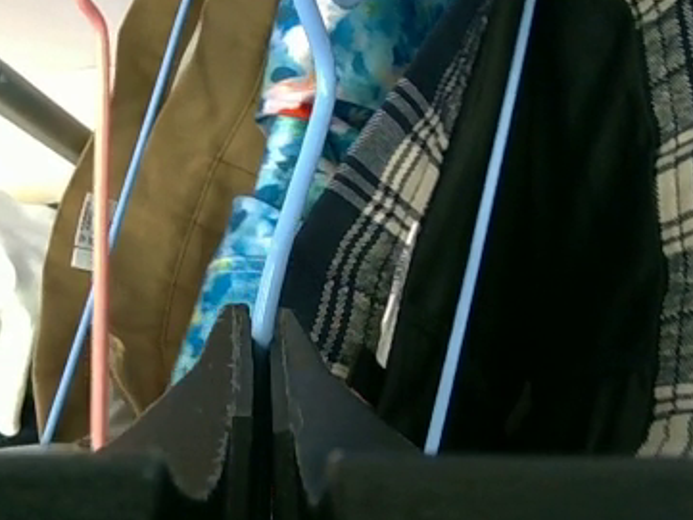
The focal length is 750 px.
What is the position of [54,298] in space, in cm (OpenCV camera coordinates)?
(-13.4, 1.8, 33.5)

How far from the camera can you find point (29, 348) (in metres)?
0.533

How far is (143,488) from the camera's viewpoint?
34 mm

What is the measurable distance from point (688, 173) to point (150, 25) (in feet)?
0.859

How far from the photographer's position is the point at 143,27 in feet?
1.212

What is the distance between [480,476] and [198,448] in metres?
0.050

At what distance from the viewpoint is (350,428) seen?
0.087 metres

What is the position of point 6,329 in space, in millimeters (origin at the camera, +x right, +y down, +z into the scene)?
(-248, 51, 528)

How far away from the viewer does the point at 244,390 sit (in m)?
0.100

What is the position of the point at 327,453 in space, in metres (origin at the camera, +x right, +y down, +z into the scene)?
(-0.002, 0.020, 0.079)

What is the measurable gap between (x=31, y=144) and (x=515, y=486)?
0.820 meters

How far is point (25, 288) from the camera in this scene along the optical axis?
527 mm

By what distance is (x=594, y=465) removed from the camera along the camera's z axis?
35mm

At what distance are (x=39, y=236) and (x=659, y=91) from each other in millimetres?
487

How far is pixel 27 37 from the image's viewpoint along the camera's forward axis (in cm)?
72.6

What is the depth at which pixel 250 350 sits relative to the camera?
0.382 ft
